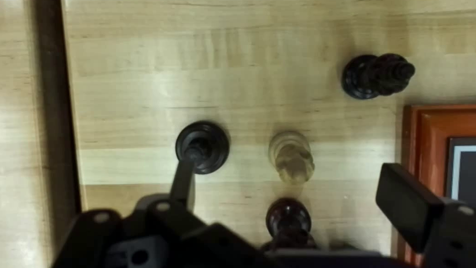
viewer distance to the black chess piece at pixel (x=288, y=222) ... 8.6 inches.
